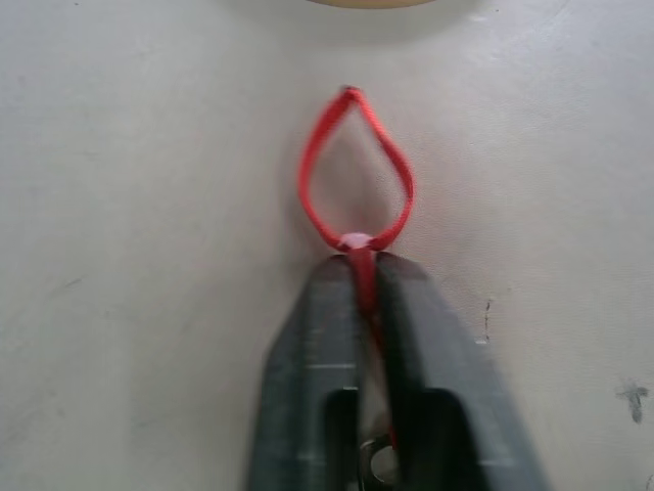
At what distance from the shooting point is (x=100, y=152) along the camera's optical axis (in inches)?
4.74

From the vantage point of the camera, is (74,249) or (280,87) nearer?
(74,249)

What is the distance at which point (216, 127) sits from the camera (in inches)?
4.95

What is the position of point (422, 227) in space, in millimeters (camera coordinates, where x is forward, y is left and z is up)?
(111, -26, 5)

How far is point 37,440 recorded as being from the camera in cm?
8.6

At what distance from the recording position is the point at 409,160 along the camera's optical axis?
12.1 centimetres

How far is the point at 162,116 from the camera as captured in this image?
127mm

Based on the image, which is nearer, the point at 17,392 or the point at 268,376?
the point at 268,376

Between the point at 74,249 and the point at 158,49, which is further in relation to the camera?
the point at 158,49

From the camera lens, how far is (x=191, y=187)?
115 mm

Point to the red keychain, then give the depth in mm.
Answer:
[356,184], 117 mm

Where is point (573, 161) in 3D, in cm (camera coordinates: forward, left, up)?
(12.7, -7.9, 2.7)

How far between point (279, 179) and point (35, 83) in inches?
3.63

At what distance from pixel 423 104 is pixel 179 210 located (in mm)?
85

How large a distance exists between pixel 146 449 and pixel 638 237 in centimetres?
14.2

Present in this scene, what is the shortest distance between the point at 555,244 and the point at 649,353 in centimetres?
3.5

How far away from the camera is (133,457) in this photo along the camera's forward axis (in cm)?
8.5

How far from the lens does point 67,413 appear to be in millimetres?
88
